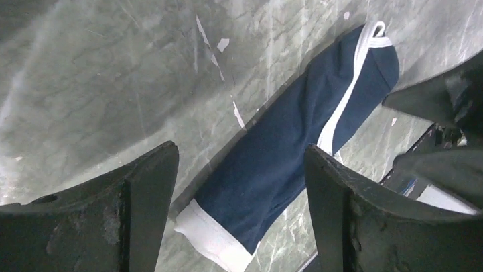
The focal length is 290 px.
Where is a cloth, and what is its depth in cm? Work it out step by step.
Position in the image: (317, 114)
Edges: (201, 253), (384, 30)
Size in pixels = √((384 - 201)² + (253 - 30)²) = 288 px
True size ≈ 21.2 cm
Depth = focal length × true size / size in pixels = 290 × 21.2 / 288 = 21.3 cm
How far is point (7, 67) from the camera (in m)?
0.116
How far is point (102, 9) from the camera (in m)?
0.128
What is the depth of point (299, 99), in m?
0.209
